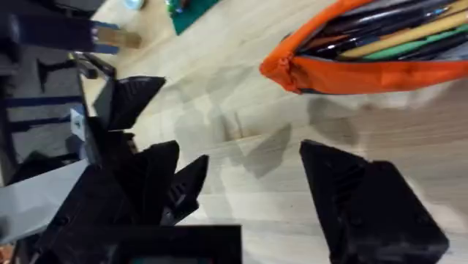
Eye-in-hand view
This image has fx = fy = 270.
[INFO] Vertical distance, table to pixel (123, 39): 0.038 m
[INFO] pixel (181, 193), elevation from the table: 0.182 m
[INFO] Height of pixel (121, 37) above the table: 0.042 m
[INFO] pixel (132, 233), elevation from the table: 0.297 m
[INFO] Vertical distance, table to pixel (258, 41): 0.000 m
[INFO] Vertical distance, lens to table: 0.337 m
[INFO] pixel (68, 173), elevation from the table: 0.243 m
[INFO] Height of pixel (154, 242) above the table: 0.295 m
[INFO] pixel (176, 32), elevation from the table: 0.000 m
